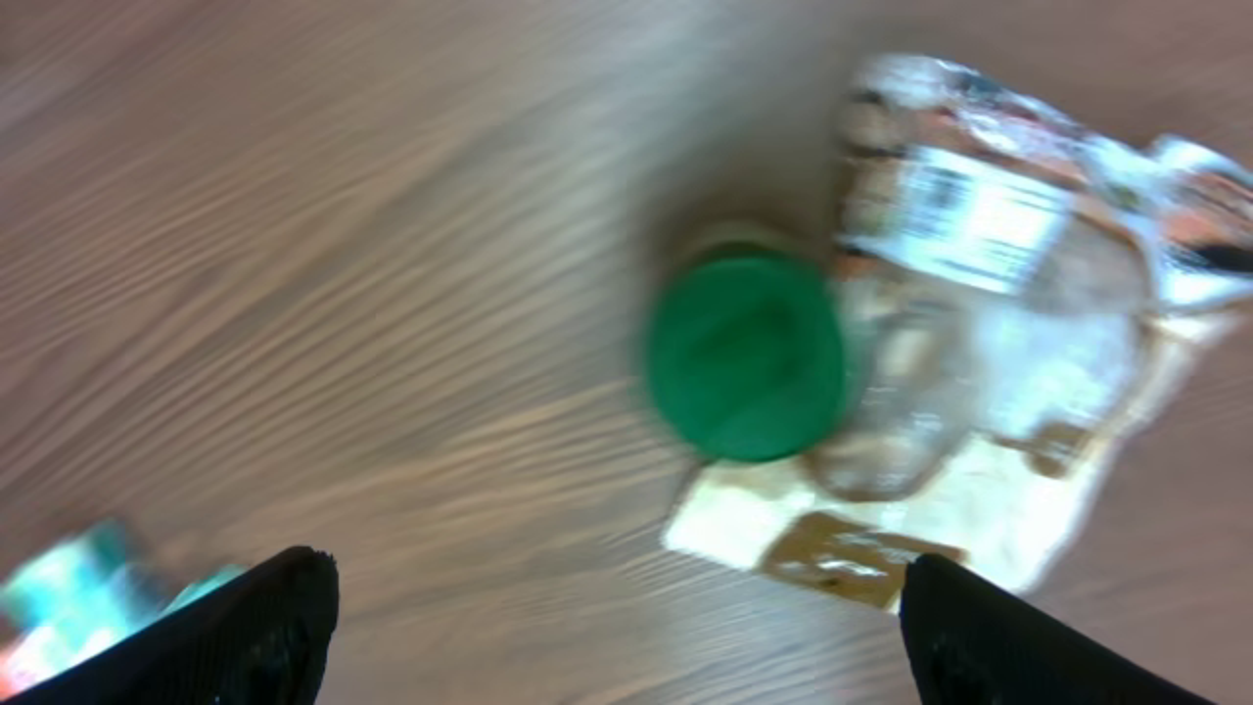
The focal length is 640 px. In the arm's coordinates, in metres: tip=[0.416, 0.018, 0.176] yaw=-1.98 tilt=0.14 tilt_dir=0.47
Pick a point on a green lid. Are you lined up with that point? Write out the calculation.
Green lid: pixel (746, 343)
Spot straight below the gripper: (659, 358)
Error right in the image ≈ 0.026 m
Error up in the image ≈ 0.006 m
Image right, in the arm's axes = (cos(yaw), sin(yaw)) = (cos(-1.98), sin(-1.98)) = (-0.398, -0.917)
Image up, in the arm's axes = (-sin(yaw), cos(yaw)) = (0.917, -0.398)
Move = error right × image right + error up × image up = 0.026 × (-0.398, -0.917) + 0.006 × (0.917, -0.398) = (-0.005, -0.026) m
New position = tip + move = (0.416, 0.018) + (-0.005, -0.026) = (0.411, -0.008) m
Length of the move = √((-0.005)² + (-0.026)²) = 0.026 m
Lined up (within 0.02 m)? 0.026 ≥ 0.02, so no
